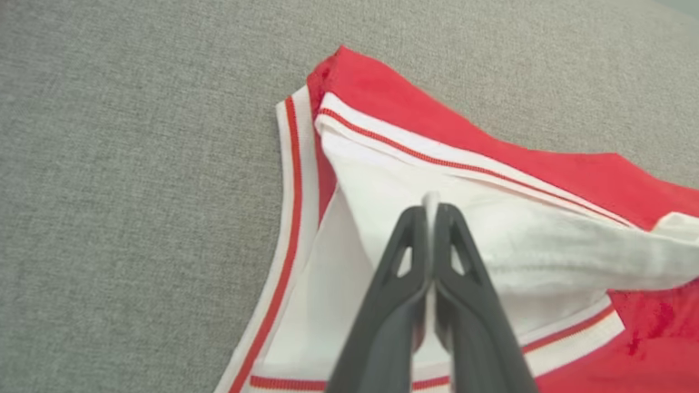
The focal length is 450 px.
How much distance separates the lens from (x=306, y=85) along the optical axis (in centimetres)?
20.3

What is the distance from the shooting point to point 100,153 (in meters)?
0.18

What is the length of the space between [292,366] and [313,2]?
0.19 meters

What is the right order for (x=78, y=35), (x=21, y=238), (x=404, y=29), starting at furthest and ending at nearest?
(x=404, y=29)
(x=78, y=35)
(x=21, y=238)

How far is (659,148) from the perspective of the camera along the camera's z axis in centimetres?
27.0

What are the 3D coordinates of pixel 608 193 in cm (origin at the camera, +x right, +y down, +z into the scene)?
(14.5, -0.2, 23.1)

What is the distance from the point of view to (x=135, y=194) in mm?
179

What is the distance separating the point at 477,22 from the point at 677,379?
0.24 metres

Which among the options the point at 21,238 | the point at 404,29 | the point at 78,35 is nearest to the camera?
the point at 21,238

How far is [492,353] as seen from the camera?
66mm

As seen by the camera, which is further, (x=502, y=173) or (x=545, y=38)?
(x=545, y=38)

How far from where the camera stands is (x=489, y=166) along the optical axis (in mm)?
205

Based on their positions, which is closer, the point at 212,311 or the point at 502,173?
the point at 212,311

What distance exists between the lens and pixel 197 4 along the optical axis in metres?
0.23

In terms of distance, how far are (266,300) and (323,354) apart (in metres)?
0.03

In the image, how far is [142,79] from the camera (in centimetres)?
20.2

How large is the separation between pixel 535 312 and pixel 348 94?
0.416ft

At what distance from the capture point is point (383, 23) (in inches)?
10.16

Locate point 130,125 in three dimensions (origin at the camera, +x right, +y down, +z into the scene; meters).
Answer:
(-0.088, -0.029, 0.191)

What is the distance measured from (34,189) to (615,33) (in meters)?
0.39

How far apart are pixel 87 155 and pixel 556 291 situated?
7.67 inches

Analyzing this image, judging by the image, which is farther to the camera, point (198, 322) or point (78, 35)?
point (78, 35)

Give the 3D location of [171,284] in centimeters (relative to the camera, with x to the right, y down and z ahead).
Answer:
(-6.4, 3.2, 16.9)
